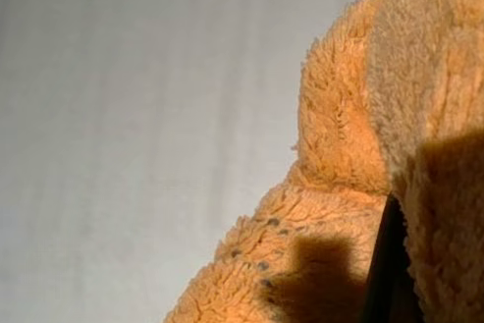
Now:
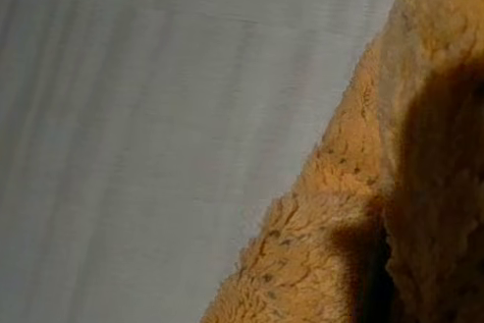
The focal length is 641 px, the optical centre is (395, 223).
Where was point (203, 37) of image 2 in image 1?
out of view
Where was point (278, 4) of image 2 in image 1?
out of view
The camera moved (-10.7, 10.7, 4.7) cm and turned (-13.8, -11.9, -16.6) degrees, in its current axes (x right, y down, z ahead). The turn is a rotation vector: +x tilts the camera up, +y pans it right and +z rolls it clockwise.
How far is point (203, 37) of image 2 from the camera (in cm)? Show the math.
Match in image 1: out of view, so can't triangulate
Depth ≈ 14.5 cm
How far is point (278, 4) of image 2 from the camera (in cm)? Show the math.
Match in image 1: out of view, so can't triangulate
Depth ≈ 14.0 cm
